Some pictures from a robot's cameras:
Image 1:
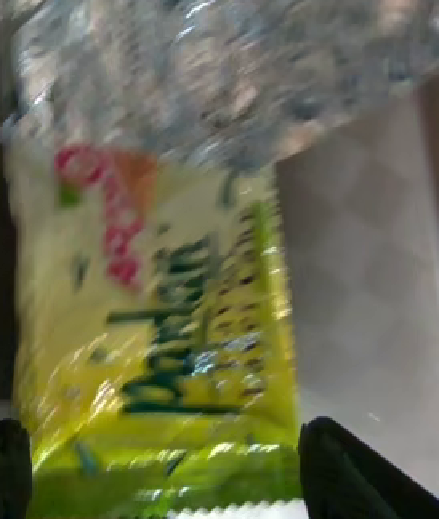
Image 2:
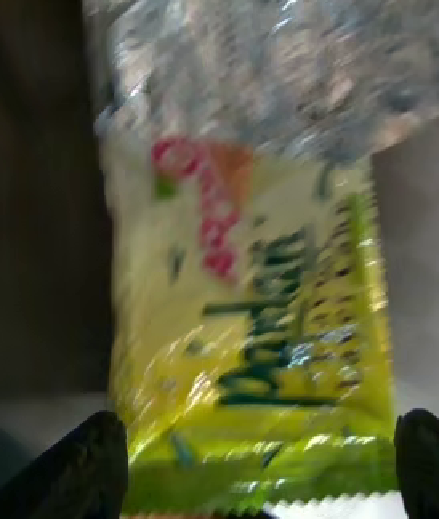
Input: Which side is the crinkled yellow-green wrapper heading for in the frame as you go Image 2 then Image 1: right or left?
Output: Left.
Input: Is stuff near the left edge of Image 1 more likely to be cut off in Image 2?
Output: No.
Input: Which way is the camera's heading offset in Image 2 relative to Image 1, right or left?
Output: Left.
